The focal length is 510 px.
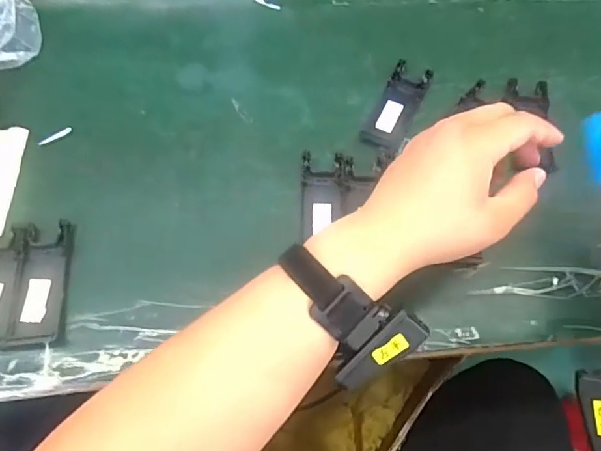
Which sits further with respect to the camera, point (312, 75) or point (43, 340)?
point (312, 75)

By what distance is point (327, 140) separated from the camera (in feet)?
1.578

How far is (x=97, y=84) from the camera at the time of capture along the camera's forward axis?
1.631 ft

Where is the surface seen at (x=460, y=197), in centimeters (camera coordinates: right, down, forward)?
(10.4, -1.8, 32.7)

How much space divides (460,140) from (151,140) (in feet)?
0.943

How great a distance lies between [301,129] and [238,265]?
14.8cm

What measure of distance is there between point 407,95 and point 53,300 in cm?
37.2

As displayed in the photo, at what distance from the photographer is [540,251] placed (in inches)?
17.64

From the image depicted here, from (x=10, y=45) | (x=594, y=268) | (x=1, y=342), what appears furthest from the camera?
(x=10, y=45)

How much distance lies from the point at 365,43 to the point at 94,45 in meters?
0.275

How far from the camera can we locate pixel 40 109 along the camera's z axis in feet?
1.602

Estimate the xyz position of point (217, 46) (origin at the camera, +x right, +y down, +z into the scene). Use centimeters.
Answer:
(-8.7, -18.6, 53.2)

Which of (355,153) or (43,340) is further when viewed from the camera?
(355,153)

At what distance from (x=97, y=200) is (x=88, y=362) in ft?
0.456

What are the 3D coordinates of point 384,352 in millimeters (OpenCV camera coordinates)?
(58, 87, 346)

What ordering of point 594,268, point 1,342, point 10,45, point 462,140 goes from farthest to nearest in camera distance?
point 10,45
point 594,268
point 1,342
point 462,140

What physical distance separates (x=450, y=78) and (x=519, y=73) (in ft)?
0.262

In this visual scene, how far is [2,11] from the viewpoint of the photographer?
0.498 m

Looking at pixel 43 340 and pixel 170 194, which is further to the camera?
pixel 170 194

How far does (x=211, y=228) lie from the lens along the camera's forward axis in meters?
0.441

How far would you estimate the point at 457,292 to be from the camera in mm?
419

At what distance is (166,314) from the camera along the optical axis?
0.406 m

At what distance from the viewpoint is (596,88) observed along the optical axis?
1.719 ft
